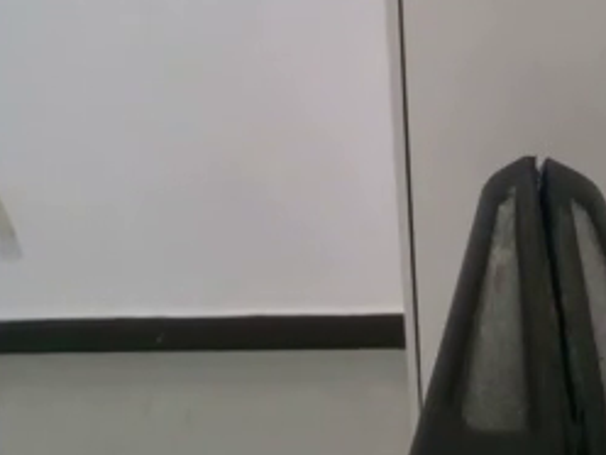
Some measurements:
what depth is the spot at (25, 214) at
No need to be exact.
Roughly 120 cm from the viewpoint.
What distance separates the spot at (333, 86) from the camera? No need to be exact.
Around 99 cm.
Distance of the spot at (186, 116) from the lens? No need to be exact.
Its depth is about 105 cm.
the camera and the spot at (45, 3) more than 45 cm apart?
yep
